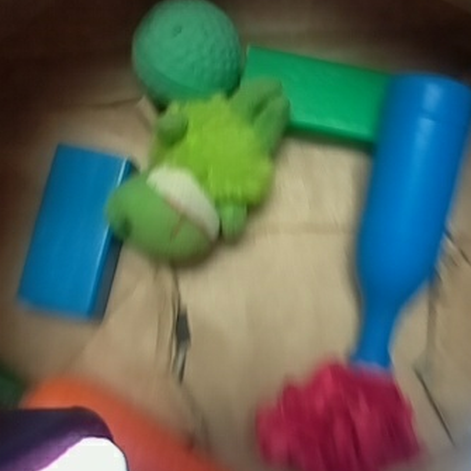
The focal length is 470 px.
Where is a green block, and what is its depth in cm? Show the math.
Location: (319, 90)
Edge pixels: (305, 133), (321, 59)
Size in the image = √((321 − 305)² + (133 − 59)²) = 76 px
Real size ≈ 3.0 cm
Depth = focal length × real size ÷ size in the image = 470 × 3.0 ÷ 76 = 18.6 cm
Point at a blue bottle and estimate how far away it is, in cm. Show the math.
Location: (409, 196)
Edge pixels: (365, 363), (437, 77)
Size in the image = √((437 − 365)² + (363 − 77)²) = 295 px
Real size ≈ 10.7 cm
Depth = focal length × real size ÷ size in the image = 470 × 10.7 ÷ 295 = 17.0 cm
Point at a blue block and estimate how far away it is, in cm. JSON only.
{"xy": [75, 229], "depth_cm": 16.8}
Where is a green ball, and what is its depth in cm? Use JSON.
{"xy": [186, 48], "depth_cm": 15.8}
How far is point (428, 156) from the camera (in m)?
0.16
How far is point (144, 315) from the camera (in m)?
0.18
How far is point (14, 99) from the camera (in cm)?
18.0
